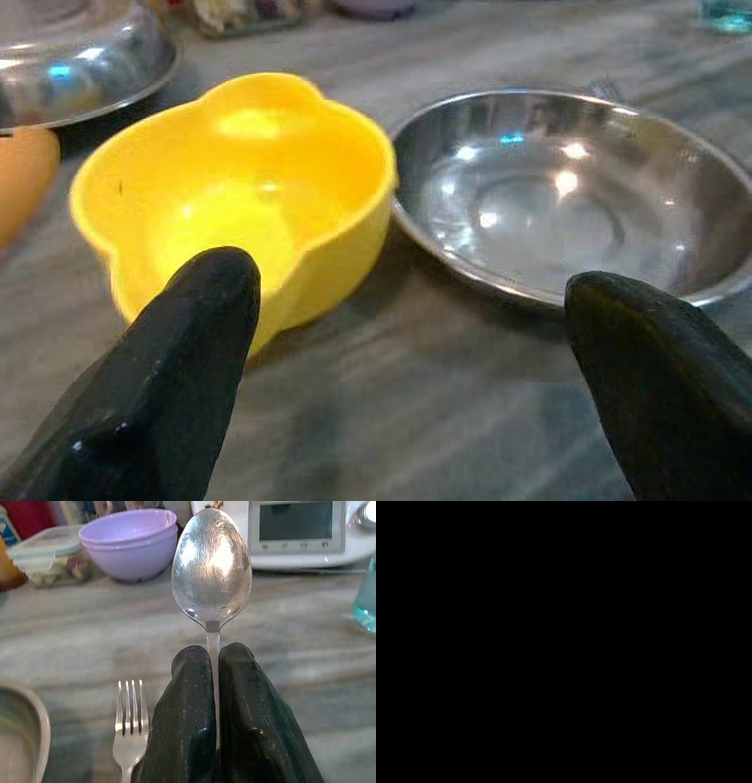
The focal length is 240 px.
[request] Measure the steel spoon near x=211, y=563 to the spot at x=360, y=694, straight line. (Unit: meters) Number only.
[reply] 0.144
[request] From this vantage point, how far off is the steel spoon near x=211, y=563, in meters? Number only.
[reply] 0.124
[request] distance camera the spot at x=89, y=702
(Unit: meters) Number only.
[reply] 0.181
